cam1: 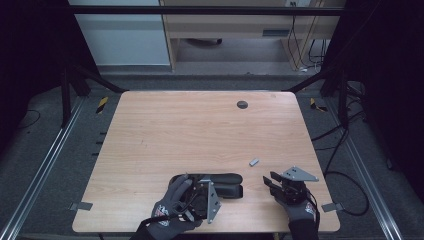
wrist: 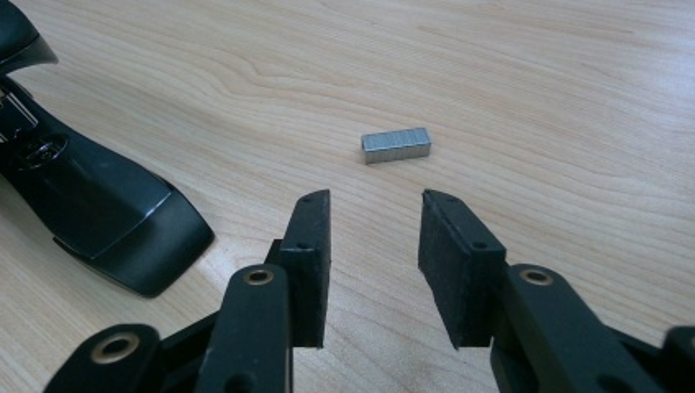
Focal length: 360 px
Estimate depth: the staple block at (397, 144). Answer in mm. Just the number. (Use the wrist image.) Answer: 183
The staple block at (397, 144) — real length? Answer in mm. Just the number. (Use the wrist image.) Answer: 35
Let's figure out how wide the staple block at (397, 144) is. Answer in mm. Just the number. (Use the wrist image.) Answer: 15
